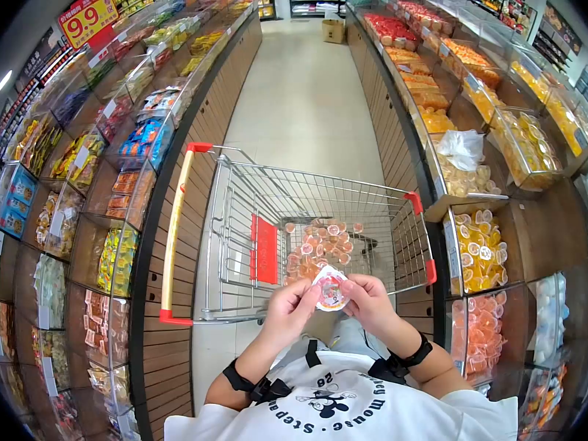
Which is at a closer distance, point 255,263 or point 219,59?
point 255,263

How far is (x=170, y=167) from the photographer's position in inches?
41.28

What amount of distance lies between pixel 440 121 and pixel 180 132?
4.668 ft

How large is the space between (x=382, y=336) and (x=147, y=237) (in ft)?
3.300

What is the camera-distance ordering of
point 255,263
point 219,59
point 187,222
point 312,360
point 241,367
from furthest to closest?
point 219,59 → point 187,222 → point 255,263 → point 312,360 → point 241,367

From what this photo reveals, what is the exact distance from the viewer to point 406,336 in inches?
10.04

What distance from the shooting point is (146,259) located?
0.845 metres

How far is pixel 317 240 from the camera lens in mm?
971

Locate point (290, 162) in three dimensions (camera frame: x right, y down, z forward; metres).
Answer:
(-0.027, -0.428, 1.632)

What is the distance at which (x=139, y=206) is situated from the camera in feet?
2.701

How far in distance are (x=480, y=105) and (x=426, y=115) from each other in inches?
12.79

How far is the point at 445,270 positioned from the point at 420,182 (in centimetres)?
42.3

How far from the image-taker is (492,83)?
2.080 ft

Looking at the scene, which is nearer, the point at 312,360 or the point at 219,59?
the point at 312,360

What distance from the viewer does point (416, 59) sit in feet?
3.467

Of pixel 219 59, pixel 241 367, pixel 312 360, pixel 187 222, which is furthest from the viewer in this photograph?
pixel 219 59

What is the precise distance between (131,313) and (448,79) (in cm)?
191.3

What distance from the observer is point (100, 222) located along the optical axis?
800 mm

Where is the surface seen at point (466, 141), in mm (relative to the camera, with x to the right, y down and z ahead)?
(674, -306, 654)

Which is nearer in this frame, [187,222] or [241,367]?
[241,367]

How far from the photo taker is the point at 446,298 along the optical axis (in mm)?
648

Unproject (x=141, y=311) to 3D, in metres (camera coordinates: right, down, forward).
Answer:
(-0.660, 0.398, 0.757)

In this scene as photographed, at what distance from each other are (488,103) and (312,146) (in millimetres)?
1284
